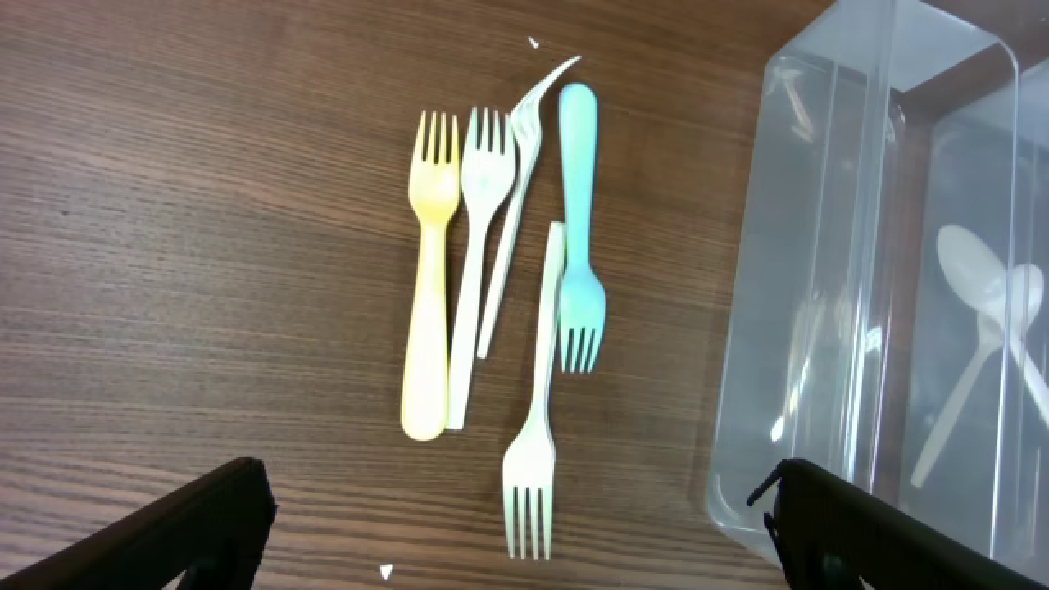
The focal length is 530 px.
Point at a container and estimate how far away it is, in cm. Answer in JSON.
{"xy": [902, 140], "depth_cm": 35.7}
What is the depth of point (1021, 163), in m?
0.374
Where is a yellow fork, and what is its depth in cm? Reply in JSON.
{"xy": [435, 166], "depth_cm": 26.9}
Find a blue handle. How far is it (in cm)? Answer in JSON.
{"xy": [577, 113], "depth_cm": 29.1}
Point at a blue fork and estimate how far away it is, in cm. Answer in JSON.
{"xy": [584, 304], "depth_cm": 27.4}
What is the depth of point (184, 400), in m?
0.232
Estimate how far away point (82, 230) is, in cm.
23.0
